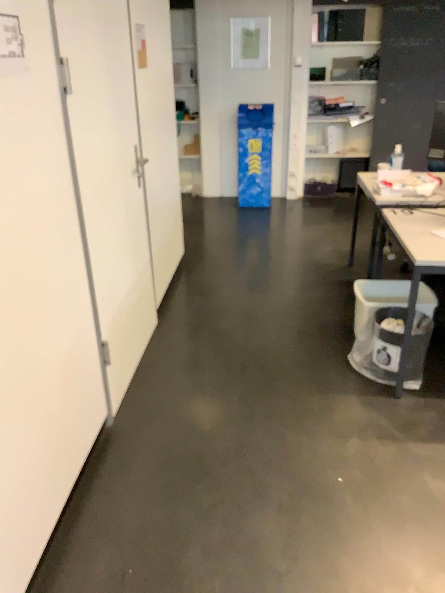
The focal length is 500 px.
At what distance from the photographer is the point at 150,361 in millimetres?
2834

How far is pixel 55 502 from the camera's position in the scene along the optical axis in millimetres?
1740

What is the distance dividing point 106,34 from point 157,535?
6.83ft

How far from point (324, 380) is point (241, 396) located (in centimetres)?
46

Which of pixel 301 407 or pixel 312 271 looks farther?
pixel 312 271

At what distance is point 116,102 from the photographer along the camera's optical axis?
2398 millimetres

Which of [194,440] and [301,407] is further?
[301,407]

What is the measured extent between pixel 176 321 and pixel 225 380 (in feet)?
2.37

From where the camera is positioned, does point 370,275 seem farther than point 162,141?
No

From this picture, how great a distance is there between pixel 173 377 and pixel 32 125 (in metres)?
1.54

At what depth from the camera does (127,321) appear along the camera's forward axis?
2.62 m

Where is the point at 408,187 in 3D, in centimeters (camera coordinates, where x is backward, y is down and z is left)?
(-325, -66, -121)

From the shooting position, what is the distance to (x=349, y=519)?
183 centimetres

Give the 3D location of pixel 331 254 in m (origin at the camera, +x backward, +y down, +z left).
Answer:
(-4.32, -0.30, -0.95)

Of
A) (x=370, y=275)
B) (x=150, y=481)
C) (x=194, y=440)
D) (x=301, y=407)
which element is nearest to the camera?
(x=150, y=481)

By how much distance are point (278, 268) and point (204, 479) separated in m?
2.31

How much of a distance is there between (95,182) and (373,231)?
173cm

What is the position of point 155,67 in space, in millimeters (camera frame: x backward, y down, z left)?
(-3262, -1453, 432)

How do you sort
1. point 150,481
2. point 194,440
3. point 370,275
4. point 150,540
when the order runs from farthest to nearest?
point 370,275
point 194,440
point 150,481
point 150,540

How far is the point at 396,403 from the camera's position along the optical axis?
7.96ft

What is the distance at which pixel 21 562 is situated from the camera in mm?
1557

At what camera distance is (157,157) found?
3.36 meters

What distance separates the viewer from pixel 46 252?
5.40ft
